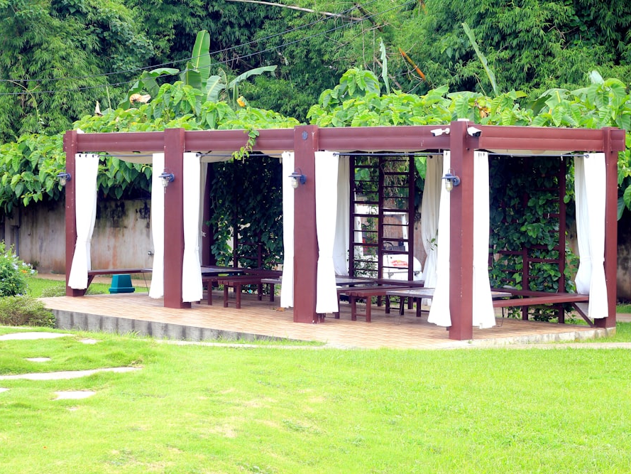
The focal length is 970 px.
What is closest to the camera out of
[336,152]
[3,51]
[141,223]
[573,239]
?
[336,152]

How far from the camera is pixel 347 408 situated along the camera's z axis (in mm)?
7502

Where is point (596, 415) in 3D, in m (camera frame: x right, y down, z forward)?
(2.18, 1.38, 7.53)

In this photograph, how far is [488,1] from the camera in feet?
73.6

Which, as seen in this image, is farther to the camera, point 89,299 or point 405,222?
point 405,222

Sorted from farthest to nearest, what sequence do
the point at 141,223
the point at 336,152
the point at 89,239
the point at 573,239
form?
the point at 141,223
the point at 573,239
the point at 89,239
the point at 336,152

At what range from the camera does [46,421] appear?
654cm

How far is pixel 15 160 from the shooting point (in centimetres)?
2215

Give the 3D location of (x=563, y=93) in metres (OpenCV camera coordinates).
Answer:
(4.50, -2.60, 17.65)

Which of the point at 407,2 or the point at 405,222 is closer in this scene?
the point at 405,222

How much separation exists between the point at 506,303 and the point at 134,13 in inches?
827

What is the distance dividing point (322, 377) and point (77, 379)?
2.08 metres

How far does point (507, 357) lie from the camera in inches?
393

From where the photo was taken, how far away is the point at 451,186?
11.3m

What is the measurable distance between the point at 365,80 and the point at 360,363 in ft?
33.3

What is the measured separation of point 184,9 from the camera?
31.2 metres

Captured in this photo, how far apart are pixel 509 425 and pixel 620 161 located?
985cm

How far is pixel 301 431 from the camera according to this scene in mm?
6749

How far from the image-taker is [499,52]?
72.9 feet

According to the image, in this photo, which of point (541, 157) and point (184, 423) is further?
point (541, 157)

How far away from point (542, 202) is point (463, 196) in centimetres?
261

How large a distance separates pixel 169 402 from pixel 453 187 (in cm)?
519

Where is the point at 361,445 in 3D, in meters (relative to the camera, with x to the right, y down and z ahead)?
(0.31, 1.40, 6.55)
